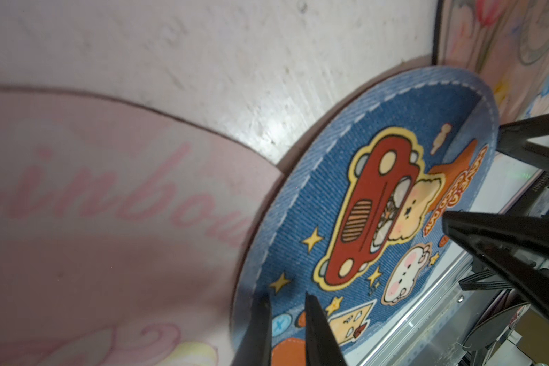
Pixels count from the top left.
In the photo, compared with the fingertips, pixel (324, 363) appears lower.
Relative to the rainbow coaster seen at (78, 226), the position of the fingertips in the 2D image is lower.
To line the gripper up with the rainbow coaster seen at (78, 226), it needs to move 4.8 cm to the left.
